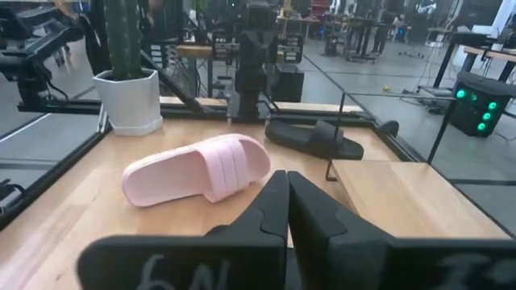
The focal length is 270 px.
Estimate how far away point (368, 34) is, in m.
4.78
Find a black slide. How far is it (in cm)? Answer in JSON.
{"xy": [310, 140], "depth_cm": 60.2}
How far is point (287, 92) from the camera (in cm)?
253.3
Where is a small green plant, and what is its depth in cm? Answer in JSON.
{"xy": [122, 32], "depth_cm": 55.6}
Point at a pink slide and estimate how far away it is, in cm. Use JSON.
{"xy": [212, 167], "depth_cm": 41.0}
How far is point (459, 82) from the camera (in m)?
2.97
